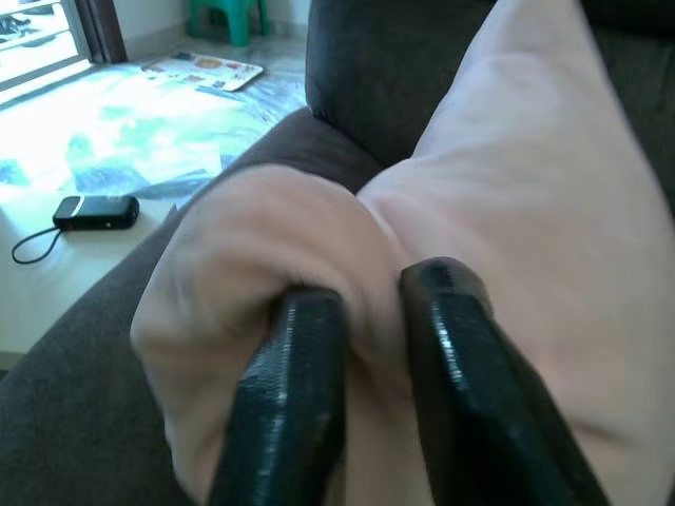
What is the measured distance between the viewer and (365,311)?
3.35 inches

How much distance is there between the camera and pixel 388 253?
10.0cm

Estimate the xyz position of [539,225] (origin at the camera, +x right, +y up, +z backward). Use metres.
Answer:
(0.067, 0.009, -0.145)

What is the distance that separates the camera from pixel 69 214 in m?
0.708

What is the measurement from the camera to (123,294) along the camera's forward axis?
0.322 m

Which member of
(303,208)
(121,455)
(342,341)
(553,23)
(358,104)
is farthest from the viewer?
(358,104)

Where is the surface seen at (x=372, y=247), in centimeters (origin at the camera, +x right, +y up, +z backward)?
(0.7, 0.1, -9.6)

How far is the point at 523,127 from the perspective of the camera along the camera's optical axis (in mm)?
207

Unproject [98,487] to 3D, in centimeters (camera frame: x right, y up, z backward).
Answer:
(-13.0, -12.7, -22.6)

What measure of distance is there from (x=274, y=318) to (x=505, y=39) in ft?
0.933

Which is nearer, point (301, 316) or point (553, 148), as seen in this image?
point (301, 316)

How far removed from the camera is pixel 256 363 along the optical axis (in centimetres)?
6.5

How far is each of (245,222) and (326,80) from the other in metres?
0.534

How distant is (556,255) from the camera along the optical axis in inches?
5.36

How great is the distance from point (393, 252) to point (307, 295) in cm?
3.3

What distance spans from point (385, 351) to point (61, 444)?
239 millimetres

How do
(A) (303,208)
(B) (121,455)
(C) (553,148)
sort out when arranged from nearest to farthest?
1. (A) (303,208)
2. (C) (553,148)
3. (B) (121,455)

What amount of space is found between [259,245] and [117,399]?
0.757 ft

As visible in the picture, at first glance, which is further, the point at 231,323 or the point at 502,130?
the point at 502,130

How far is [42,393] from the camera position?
0.258 meters

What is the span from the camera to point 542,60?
0.263 m

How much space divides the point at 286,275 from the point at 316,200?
2.0cm
